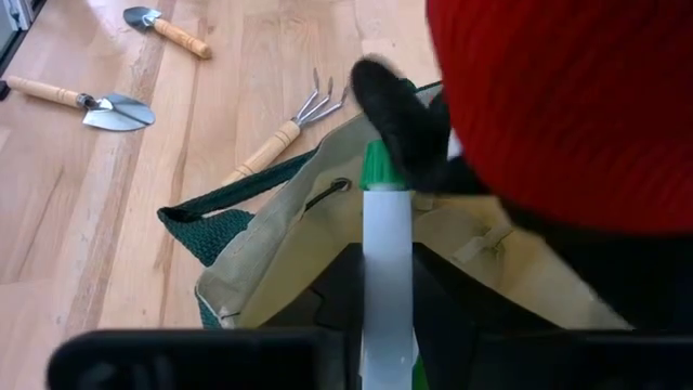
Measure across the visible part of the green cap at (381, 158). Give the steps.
Real size: about 1.5 cm
Opposite edges: (381, 140), (382, 188)
Size in the image = sqrt((382 - 381)^2 + (188 - 140)^2) = 48 px
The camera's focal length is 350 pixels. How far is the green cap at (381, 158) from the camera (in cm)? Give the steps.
Distance = focal length * real size / size in the image = 350 * 1.5 / 48 = 10.9 cm
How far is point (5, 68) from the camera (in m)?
0.416
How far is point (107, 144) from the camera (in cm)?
34.7
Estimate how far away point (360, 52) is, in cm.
40.2
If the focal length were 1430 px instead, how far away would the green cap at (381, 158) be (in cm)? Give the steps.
Distance = focal length * real size / size in the image = 1430 * 1.5 / 48 = 44.7 cm
